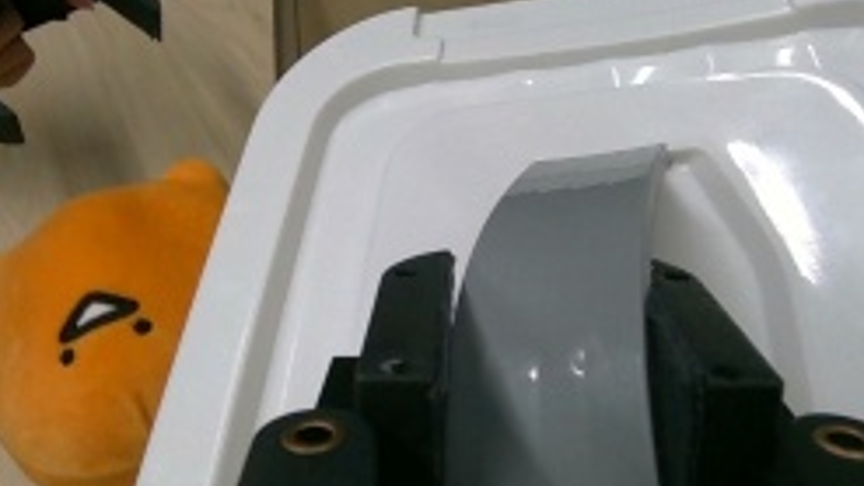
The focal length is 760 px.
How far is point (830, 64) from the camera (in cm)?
16.5
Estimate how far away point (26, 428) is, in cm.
26.4
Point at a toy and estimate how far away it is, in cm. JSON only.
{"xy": [99, 274], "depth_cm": 27.3}
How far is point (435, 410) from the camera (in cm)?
7.6
